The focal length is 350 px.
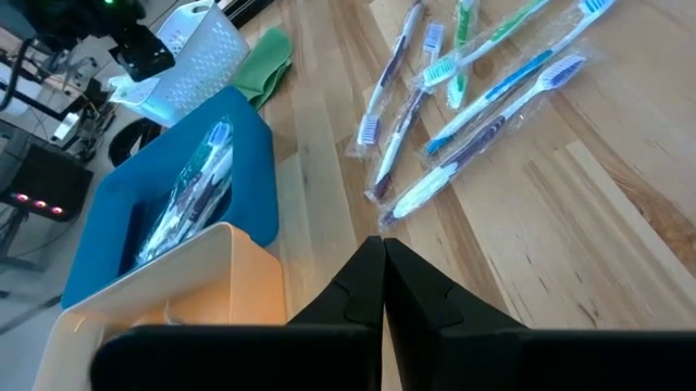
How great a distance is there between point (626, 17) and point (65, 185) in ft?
12.744

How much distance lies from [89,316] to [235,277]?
23.4 cm

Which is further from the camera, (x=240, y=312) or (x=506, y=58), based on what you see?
(x=506, y=58)

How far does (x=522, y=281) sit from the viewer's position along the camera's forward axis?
212 millimetres

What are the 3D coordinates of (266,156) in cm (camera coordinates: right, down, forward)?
(-9.1, -4.5, 38.5)

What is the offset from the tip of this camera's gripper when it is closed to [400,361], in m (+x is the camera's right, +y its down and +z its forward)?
(0.002, 0.019, -0.028)

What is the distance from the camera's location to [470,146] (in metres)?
0.270

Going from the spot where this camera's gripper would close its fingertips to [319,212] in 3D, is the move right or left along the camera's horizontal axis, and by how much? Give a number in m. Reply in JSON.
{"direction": "left", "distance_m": 0.039}

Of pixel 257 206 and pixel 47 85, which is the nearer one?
pixel 257 206

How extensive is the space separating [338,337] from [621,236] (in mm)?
223

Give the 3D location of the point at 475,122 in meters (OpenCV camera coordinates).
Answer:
(0.100, -0.061, 0.279)

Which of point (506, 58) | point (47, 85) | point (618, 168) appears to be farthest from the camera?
point (47, 85)

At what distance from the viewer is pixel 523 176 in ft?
0.790

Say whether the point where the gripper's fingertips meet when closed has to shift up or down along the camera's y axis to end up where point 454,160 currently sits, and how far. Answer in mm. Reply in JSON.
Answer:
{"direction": "up", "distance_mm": 49}

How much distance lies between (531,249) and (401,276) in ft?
0.564

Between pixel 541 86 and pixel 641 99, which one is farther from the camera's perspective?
pixel 541 86

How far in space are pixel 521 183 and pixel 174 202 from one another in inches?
14.56

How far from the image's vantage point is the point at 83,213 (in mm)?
3052

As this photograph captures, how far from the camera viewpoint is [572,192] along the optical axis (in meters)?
0.219

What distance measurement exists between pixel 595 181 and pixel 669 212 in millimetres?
39

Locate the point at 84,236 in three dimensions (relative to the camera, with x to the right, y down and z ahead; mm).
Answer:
(-318, 45, 417)

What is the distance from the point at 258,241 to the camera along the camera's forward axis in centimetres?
32.6

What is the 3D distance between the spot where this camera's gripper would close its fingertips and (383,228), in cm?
17.4

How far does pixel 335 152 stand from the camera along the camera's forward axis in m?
0.352

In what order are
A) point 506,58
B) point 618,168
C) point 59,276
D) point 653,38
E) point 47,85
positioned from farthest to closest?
point 47,85, point 59,276, point 506,58, point 653,38, point 618,168

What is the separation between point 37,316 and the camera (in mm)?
2551

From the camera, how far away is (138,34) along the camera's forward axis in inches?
16.47
